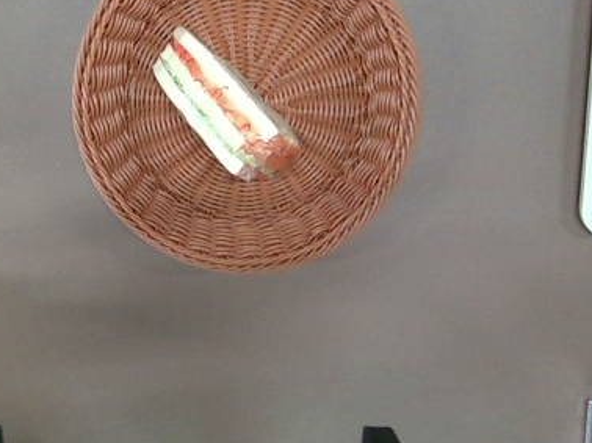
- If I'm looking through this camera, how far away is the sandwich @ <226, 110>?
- About 46.6 cm
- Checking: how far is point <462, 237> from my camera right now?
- About 62.6 cm
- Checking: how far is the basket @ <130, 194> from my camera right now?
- About 54.0 cm
